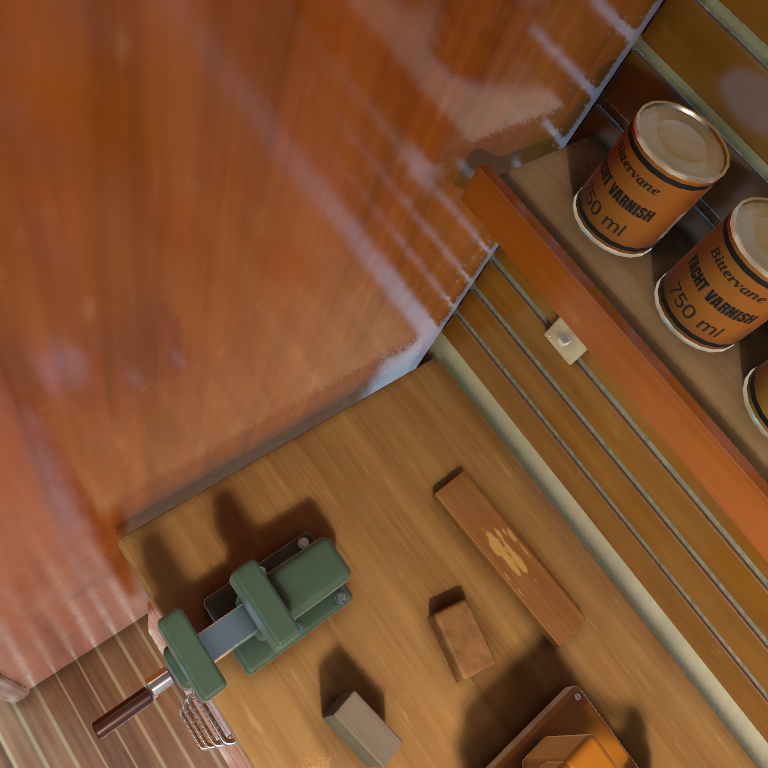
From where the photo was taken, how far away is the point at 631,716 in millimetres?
1077

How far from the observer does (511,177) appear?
75.4 centimetres

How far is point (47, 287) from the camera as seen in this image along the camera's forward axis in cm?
48.3

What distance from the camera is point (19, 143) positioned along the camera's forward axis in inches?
14.64

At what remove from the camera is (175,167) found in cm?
46.3

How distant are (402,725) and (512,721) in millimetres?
168

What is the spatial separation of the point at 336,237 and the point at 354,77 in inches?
8.17

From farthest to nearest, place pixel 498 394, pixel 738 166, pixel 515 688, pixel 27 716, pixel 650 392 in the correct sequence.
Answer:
pixel 27 716 > pixel 498 394 > pixel 515 688 > pixel 738 166 > pixel 650 392

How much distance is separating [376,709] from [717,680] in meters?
0.546

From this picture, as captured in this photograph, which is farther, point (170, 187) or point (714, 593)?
point (714, 593)

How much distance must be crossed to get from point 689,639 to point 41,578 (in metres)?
0.978

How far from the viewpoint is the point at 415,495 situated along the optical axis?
45.04 inches

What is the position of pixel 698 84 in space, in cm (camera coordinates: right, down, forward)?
(31.8, -30.3, 71.2)

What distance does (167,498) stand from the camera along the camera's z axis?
1.067m

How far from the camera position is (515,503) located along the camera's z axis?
1189 mm

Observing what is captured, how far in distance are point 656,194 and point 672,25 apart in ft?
0.609

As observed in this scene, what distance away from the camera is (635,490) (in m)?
1.043

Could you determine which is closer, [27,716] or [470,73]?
[470,73]

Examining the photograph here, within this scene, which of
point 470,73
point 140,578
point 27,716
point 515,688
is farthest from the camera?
point 27,716

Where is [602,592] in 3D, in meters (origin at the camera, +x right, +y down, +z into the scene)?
(0.360, 0.343, 1.159)

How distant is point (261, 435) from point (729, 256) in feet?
2.340

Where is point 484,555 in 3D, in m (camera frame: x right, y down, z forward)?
(0.159, 0.271, 1.113)

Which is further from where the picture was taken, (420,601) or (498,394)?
(498,394)
